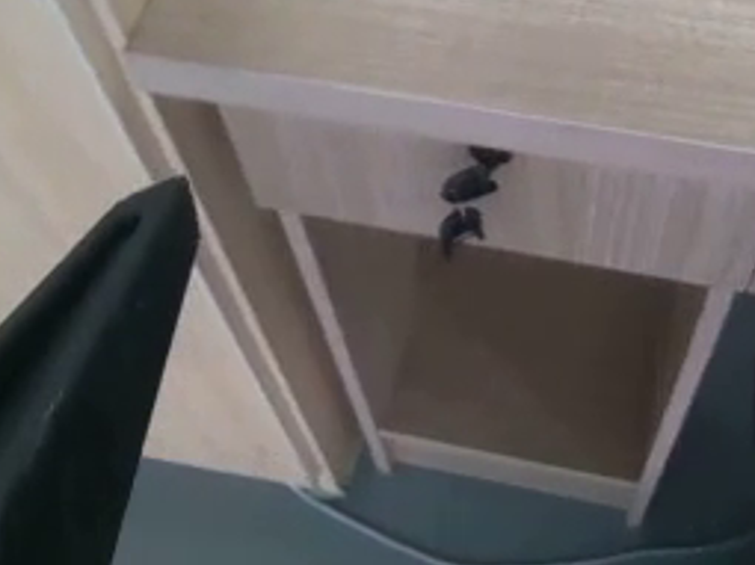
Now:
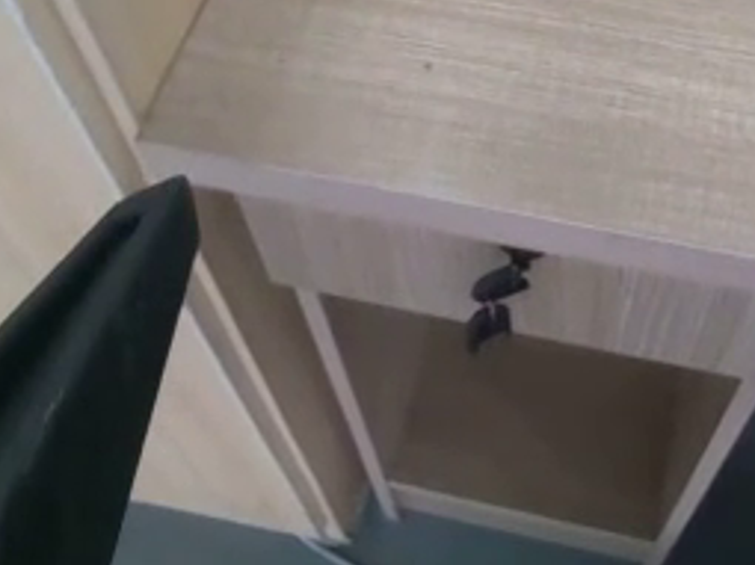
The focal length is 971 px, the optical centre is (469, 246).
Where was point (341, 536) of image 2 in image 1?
[335, 488]
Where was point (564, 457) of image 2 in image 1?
[550, 404]
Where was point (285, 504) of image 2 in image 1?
[280, 452]
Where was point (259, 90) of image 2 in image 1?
[239, 6]
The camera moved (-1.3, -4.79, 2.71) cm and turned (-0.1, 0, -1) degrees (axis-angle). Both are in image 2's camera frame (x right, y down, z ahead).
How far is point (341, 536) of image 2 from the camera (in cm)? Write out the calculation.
Same point in image 1: (335, 488)
Lens distortion: small
Corrected for the turn = (335, 488) rotated by (0.1, 0, 1) degrees = (331, 484)
Shift in y = 484 − 536 = -52 px
Pixels from centre = 484 − 246 = 238 px
Depth = (focal length × move down − pixels from centre × move ahead) ÷ shift = (971 × (-4.79) − 238 × 2.71) ÷ (-52) = (-4651.09 − 644.98) ÷ (-52) = -5296.07 ÷ (-52) = 101.8 cm
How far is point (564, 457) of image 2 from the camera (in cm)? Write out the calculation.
Same point in image 1: (550, 404)
Lens distortion: small
Corrected for the turn = (550, 404) rotated by (0.1, 0, 1) degrees = (547, 404)
Shift in y = 404 − 457 = -53 px
Pixels from centre = 404 − 246 = 158 px
Depth = (focal length × move down − pixels from centre × move ahead) ÷ shift = (971 × (-4.79) − 158 × 2.71) ÷ (-53) = (-4651.09 − 428.18) ÷ (-53) = -5079.27 ÷ (-53) = 95.8 cm
